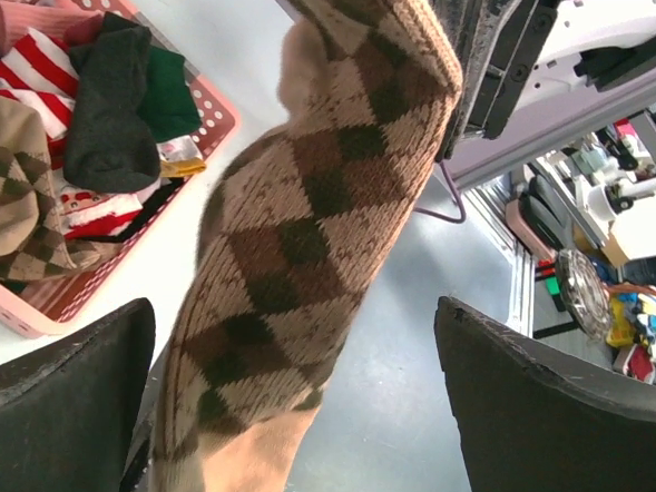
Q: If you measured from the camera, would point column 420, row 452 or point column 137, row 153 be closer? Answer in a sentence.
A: Between point column 420, row 452 and point column 137, row 153, the lens is nearest to point column 137, row 153.
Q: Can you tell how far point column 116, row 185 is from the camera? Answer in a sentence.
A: Looking through the camera, point column 116, row 185 is about 35.5cm away.
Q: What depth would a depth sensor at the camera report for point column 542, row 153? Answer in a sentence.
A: The distance between the lens and point column 542, row 153 is 86.9cm.
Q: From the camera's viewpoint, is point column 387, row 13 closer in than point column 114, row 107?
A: Yes.
